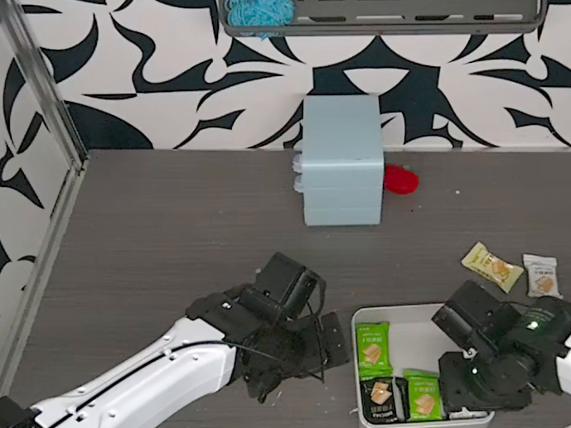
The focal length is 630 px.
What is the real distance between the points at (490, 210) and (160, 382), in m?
0.764
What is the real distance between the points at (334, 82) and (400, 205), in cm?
25.5
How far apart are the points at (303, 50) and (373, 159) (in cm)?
25.7
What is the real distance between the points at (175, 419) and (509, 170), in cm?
85.0
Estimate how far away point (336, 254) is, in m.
1.068
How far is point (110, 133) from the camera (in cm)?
123.1
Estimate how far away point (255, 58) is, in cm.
110.6
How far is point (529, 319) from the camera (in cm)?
60.2
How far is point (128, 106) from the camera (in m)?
1.183
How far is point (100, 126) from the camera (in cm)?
122.5
